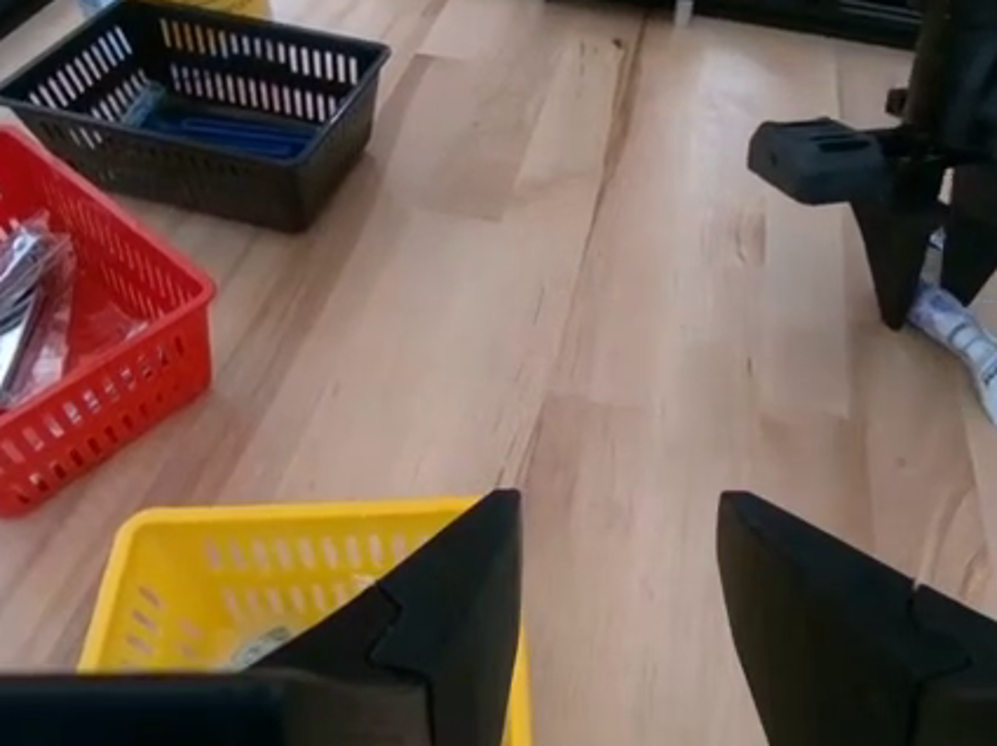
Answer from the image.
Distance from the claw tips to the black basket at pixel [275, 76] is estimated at 39.8 cm.
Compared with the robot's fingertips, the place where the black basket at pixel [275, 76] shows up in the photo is higher.
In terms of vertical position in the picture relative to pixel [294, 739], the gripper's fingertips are further up.
